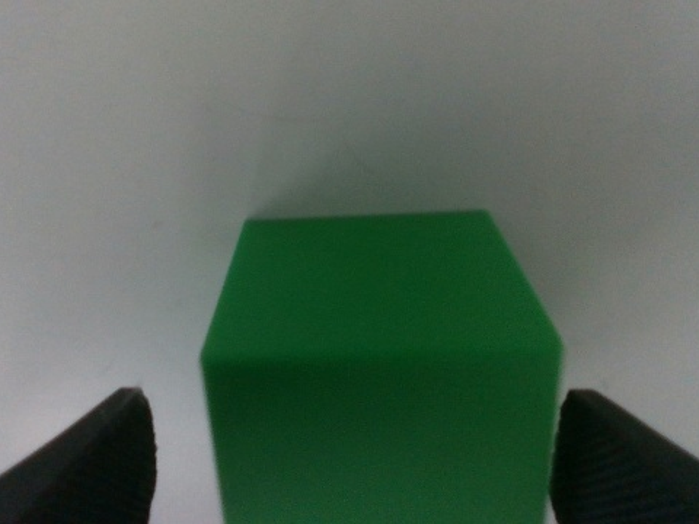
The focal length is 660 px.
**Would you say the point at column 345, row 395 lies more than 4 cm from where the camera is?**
Yes.

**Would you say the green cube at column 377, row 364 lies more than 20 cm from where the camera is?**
No.

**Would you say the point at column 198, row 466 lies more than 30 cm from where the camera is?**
No.

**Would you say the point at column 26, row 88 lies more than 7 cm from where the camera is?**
Yes.

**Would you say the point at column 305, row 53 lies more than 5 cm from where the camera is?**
Yes.

